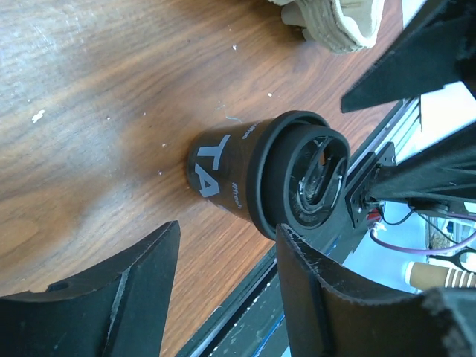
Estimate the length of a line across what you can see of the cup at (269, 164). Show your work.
Actual size ~ 7.9 cm
Edges: (238, 215), (303, 111)
Size in pixels = sqrt((303 - 238)**2 + (215 - 111)**2) = 123 px
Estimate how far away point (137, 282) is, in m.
0.09
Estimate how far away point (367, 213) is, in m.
0.52
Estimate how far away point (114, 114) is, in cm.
20.0
